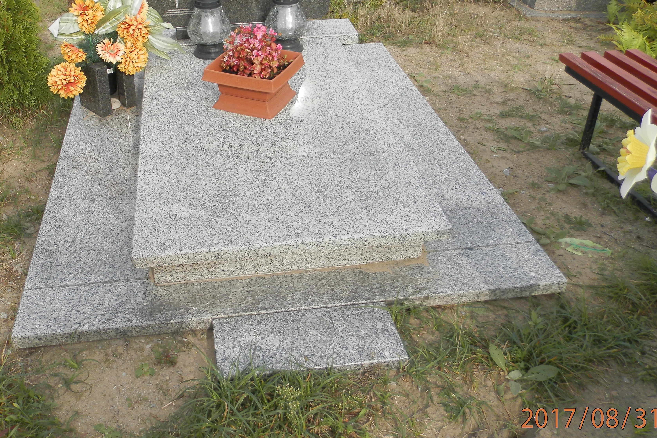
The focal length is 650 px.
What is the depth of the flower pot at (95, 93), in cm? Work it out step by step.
Endpoints: (95, 62), (101, 117)
True size ≈ 24.9 cm
Size in the image = √((101 − 95)² + (117 − 62)²) = 55 px
Distance = focal length × true size ÷ size in the image = 650 × 24.9 ÷ 55 = 294.3 cm
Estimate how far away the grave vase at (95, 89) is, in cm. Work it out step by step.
Endpoints: (93, 62), (98, 116)
True size ≈ 24.4 cm
Size in the image = √((98 − 93)² + (116 − 62)²) = 54 px
Distance = focal length × true size ÷ size in the image = 650 × 24.4 ÷ 54 = 293.7 cm
